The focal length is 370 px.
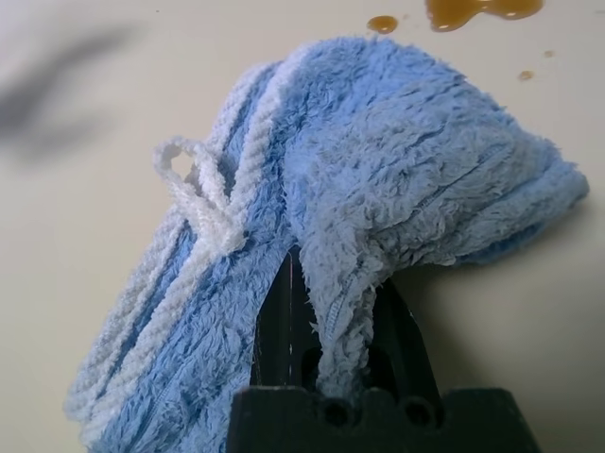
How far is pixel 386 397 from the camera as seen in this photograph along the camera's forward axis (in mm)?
63

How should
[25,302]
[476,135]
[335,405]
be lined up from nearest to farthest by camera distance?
[335,405] → [476,135] → [25,302]

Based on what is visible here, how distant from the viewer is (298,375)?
7.4 centimetres

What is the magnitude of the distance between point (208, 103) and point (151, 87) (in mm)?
58

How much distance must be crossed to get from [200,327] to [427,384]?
69 millimetres

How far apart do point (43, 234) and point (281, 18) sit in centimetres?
19.0

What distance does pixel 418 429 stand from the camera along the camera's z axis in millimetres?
59

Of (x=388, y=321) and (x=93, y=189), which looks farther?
(x=93, y=189)

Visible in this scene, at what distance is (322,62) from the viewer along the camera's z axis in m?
0.131

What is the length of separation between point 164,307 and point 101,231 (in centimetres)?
11.0

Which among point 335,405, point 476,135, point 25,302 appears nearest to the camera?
point 335,405

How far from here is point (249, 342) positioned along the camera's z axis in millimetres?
112

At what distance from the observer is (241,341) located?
0.111 metres

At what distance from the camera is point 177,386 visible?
0.108 metres

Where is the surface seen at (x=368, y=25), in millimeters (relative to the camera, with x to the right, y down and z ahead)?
(36, -100, 183)

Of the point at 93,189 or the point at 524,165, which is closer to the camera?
the point at 524,165

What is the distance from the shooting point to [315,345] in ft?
0.262

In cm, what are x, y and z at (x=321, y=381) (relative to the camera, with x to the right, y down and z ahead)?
(0.5, 3.3, 7.9)

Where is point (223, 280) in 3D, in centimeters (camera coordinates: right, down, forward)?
(-2.3, 1.7, 11.8)

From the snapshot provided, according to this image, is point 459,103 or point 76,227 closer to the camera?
point 459,103

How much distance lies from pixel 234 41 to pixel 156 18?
0.094m

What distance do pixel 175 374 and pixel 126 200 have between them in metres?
0.125

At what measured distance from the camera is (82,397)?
11.7 centimetres
